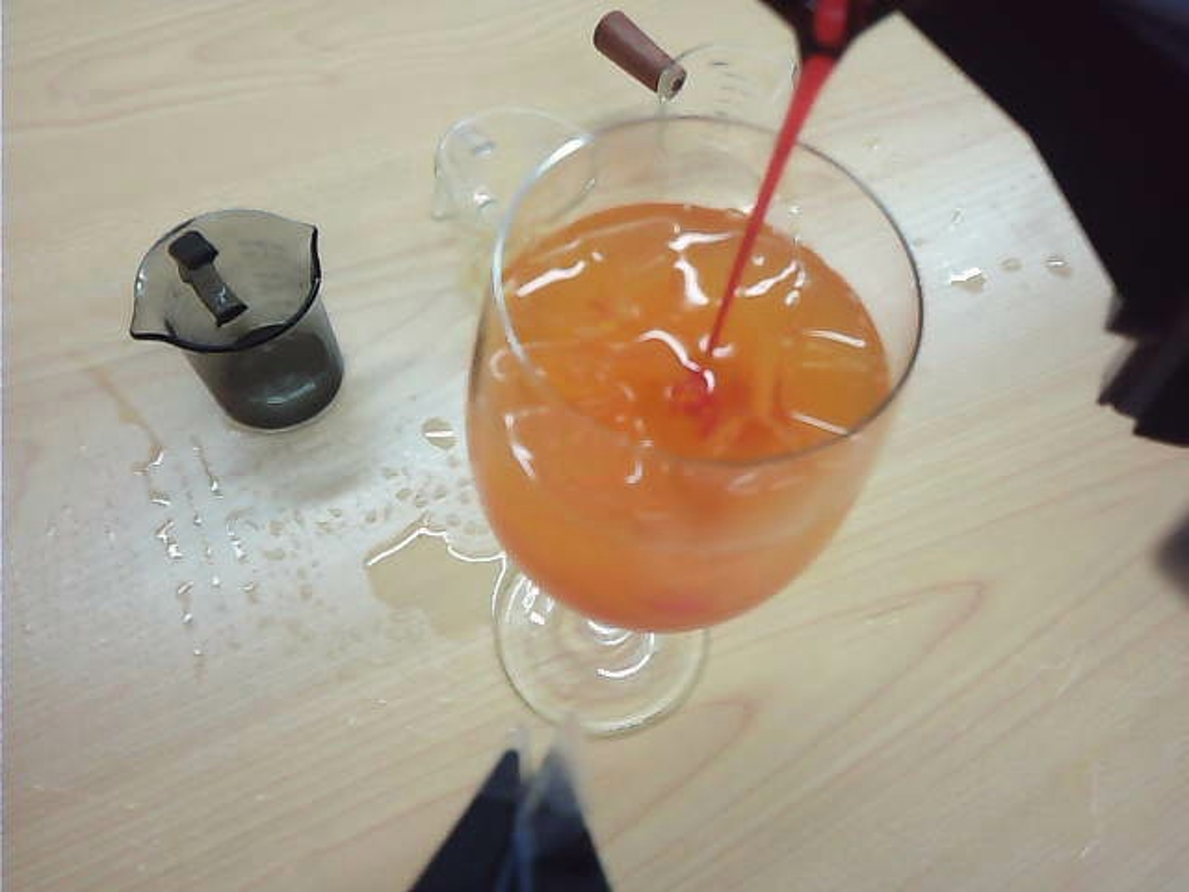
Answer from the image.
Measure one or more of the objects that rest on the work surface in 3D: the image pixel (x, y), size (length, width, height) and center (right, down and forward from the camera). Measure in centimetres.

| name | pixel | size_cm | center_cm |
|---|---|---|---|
| small dark glass pitcher | [236, 290] | [5.8, 5.7, 6.2] | [-12.4, -4.2, 31.1] |

